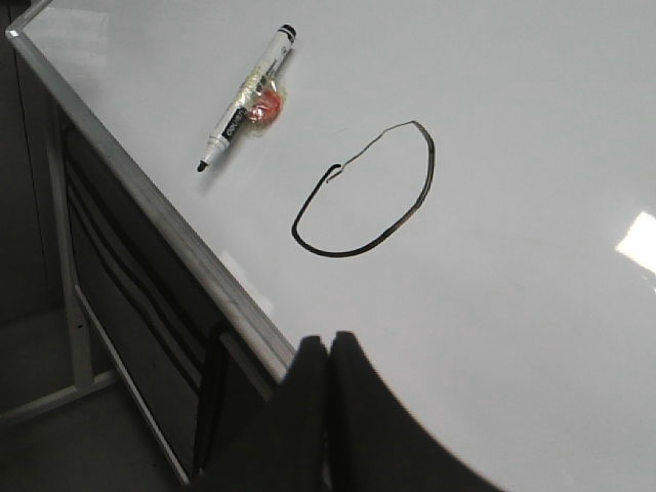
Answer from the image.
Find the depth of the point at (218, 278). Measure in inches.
13.5 in.
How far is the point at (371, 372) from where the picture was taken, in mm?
94 mm.
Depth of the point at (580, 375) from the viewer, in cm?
24.8 cm.
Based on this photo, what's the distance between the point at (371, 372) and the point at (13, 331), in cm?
147.1 cm.
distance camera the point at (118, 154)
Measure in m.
0.433 m.
